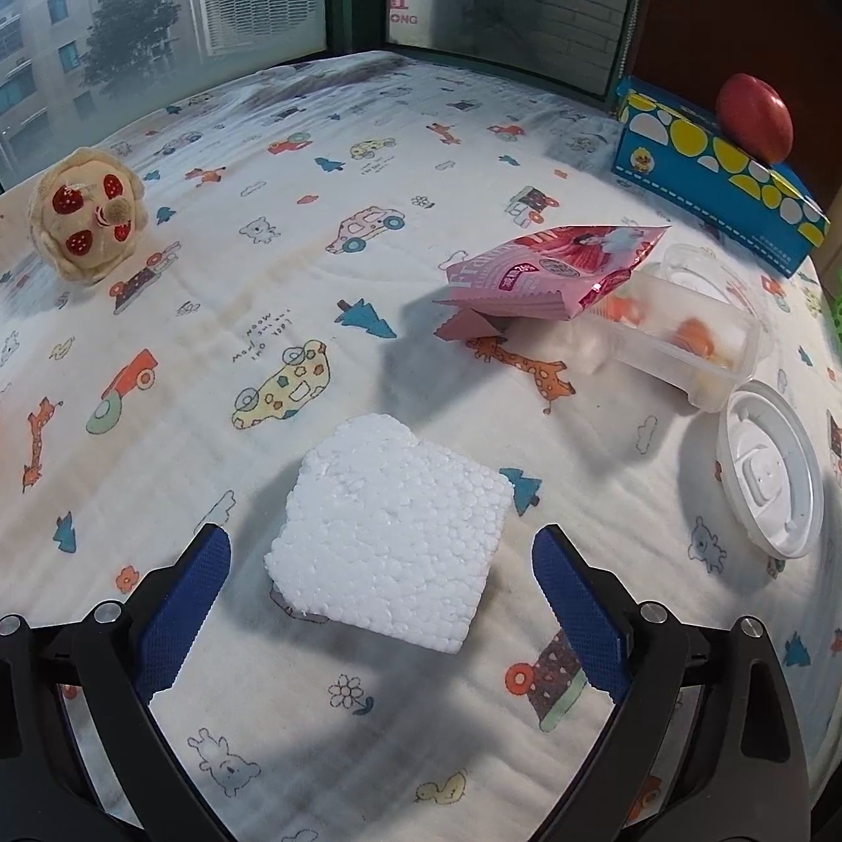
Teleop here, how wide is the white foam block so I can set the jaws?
about 6.1 centimeters

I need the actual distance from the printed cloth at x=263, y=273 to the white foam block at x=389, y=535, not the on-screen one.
about 15.2 centimeters

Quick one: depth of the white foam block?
about 10.7 centimeters

